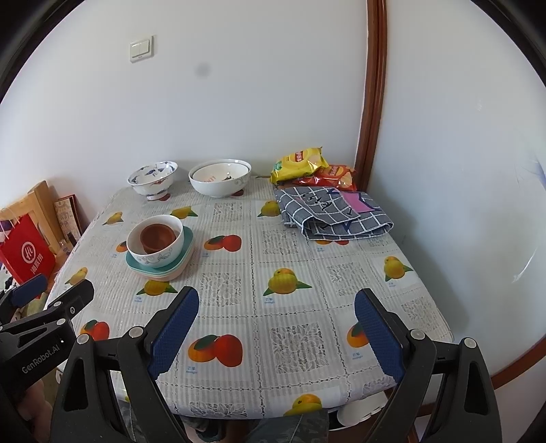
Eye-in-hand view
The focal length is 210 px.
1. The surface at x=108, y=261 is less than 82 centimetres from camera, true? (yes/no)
Yes.
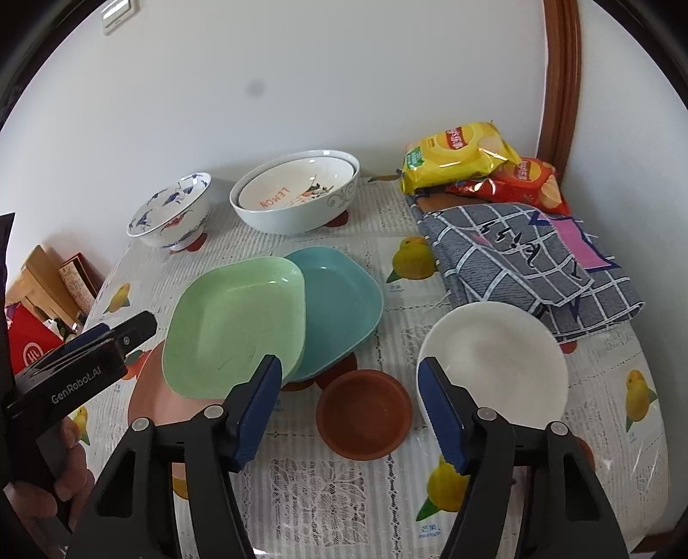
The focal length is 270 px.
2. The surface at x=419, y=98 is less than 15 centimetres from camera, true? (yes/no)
No.
